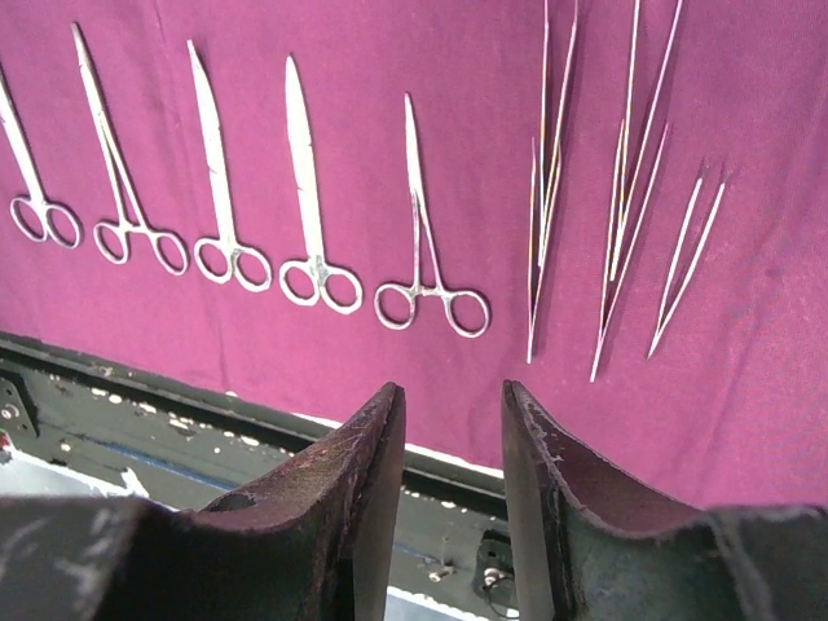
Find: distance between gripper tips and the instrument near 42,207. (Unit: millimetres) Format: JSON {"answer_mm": 354}
